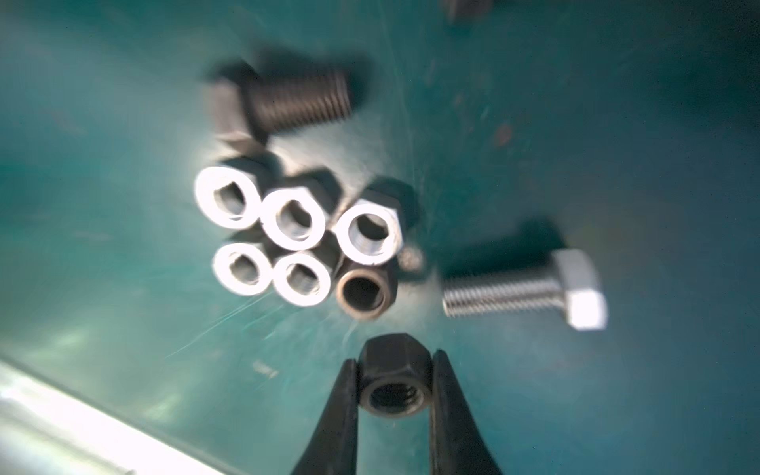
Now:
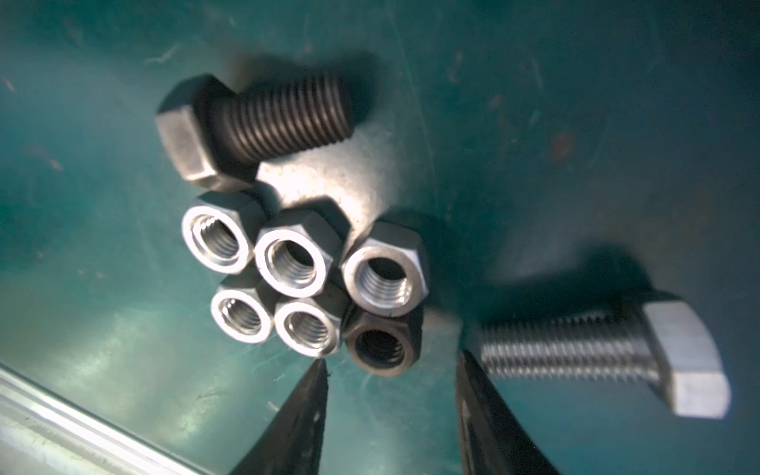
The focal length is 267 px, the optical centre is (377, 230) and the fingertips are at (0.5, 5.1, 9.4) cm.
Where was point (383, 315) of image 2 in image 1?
[367, 264]
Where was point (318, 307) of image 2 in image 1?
[314, 258]
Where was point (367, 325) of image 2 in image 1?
[354, 273]
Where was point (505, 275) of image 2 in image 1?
[462, 237]
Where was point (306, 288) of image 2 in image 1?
[305, 241]
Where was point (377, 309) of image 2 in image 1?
[362, 259]
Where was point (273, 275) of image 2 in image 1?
[277, 230]
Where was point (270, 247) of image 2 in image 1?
[278, 205]
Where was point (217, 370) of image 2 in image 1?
[206, 333]
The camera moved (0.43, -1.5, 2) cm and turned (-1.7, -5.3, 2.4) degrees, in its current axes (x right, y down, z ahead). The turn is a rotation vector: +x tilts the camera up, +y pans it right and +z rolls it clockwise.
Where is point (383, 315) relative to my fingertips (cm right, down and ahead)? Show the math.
Match in image 1: (367, 264)
Lens distortion: small
Corrected for the turn = (367, 264) rotated by (1.7, 5.3, -2.4) degrees = (393, 256)
Shift in y = 256 - 315 = -59 px
Pixels from centre = 256 - 230 = 26 px
Depth = (focal length × move down - pixels from centre × move ahead) / shift = (267 × (-1.5) - 26 × 2) / (-59) = (-400.5 - 52) / (-59) = -452.5 / (-59) = 7.7 cm
Right of the camera = (x - centre x) × depth / focal length = (383 - 377) × 7.7 / 267 = 0.2 cm
Down from the camera = (y - centre y) × depth / focal length = (315 - 230) × 7.7 / 267 = 2.5 cm
Offset = (right, down, depth) - fingertips = (0.2, 2.5, 7.7) - (0.5, 5.1, 9.4) = (-0.3, -2.6, -1.7) cm
Would the fingertips close on that exact spot? no
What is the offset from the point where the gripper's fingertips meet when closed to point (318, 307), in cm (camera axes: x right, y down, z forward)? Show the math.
Match in image 1: (314, 258)
Lens distortion: small
Corrected for the turn = (314, 258) rotated by (1.7, 5.3, -2.4) degrees = (341, 252)
Shift in y = 252 - 307 = -55 px
Pixels from centre = 252 - 230 = 22 px
Depth = (focal length × move down - pixels from centre × move ahead) / shift = (267 × (-1.5) - 22 × 2) / (-55) = (-400.5 - 44) / (-55) = -444.5 / (-55) = 8.1 cm
Right of the camera = (x - centre x) × depth / focal length = (318 - 377) × 8.1 / 267 = -1.8 cm
Down from the camera = (y - centre y) × depth / focal length = (307 - 230) × 8.1 / 267 = 2.3 cm
Offset = (right, down, depth) - fingertips = (-1.8, 2.3, 8.1) - (0.5, 5.1, 9.4) = (-2.3, -2.8, -1.3) cm
Would the fingertips close on that exact spot? no
